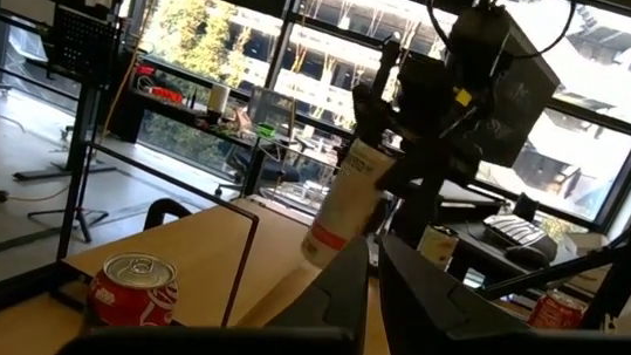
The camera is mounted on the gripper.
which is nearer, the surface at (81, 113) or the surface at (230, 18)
the surface at (81, 113)
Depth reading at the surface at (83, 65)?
7.7 ft
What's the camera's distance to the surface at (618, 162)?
9.9 ft
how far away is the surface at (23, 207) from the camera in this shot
7.5 ft
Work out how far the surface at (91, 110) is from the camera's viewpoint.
9.3 ft
